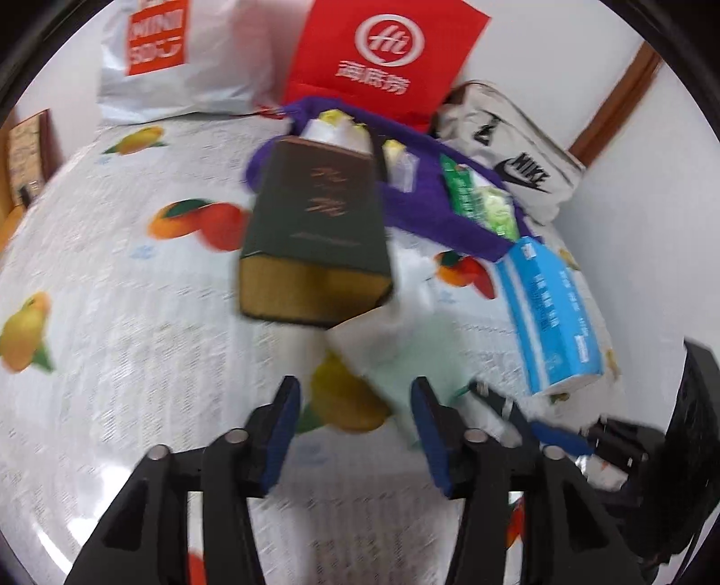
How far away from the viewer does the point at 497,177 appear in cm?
38.2

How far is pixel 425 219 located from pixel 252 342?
0.185 meters

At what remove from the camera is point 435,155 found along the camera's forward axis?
1.191 ft

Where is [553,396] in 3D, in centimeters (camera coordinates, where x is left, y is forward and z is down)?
(-20.6, 22.3, 8.7)

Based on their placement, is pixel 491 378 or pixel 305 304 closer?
pixel 305 304

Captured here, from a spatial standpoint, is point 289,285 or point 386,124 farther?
point 386,124

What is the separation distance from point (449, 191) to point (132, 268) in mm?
335

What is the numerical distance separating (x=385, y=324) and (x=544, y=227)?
1.786ft

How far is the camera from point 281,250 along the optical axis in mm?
116

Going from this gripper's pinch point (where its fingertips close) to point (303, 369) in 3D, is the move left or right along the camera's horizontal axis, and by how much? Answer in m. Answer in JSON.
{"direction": "left", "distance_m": 0.030}

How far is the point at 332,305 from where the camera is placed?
0.150 metres

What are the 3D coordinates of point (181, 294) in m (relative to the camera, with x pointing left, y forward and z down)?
(0.109, 0.148, -0.011)

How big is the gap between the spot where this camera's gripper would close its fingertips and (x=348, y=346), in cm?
2.2

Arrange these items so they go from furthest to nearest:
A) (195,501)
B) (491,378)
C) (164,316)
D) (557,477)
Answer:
(491,378) > (164,316) > (195,501) > (557,477)

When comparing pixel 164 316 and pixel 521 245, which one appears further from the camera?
pixel 521 245

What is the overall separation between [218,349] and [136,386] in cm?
5.5

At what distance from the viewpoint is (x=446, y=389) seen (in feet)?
0.559

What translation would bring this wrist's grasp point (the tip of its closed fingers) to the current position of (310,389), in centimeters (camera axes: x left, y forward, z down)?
(2.5, 2.1, 0.9)

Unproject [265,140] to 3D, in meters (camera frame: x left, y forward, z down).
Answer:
(0.103, 0.260, -0.198)

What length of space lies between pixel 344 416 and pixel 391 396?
2.9 cm

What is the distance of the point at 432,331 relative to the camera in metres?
0.178

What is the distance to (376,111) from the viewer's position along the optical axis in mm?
325

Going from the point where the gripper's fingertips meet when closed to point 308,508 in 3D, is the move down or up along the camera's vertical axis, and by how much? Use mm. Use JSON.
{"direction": "down", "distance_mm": 67}

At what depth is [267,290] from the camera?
0.438ft

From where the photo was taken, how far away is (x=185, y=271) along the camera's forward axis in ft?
0.512

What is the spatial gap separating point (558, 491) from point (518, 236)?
35.4 cm

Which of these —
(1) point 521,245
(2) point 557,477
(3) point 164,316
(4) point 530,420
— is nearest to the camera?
(2) point 557,477
